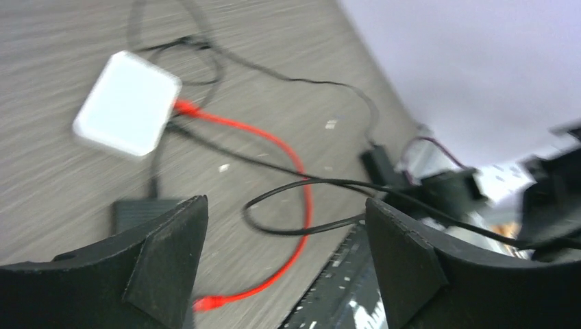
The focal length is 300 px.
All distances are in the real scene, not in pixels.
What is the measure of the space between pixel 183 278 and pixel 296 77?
44.8cm

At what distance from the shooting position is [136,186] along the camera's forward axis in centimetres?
30.4

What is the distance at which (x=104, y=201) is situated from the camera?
282 mm

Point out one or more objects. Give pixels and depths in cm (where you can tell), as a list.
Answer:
- white box (131,103): 30.3 cm
- switch (137,209): 27.3 cm
- red cable (307,200)

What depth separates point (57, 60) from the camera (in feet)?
0.974

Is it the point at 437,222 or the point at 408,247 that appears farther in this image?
the point at 437,222

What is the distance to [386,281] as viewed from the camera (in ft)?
0.372

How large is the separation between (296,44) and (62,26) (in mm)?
352

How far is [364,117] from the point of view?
0.599 metres

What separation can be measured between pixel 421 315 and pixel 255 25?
50.4 cm

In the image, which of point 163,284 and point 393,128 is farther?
point 393,128

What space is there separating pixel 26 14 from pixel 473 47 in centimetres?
72.7

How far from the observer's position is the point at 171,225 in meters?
0.103

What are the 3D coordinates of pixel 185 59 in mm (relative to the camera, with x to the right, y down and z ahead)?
(-138, -142, 389)

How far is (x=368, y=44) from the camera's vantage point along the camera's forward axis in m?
0.721

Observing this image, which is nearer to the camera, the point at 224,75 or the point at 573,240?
the point at 573,240

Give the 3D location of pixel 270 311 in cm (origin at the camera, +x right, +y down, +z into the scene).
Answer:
(-2.3, 17.0, 34.7)

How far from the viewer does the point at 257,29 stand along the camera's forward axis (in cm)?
49.3
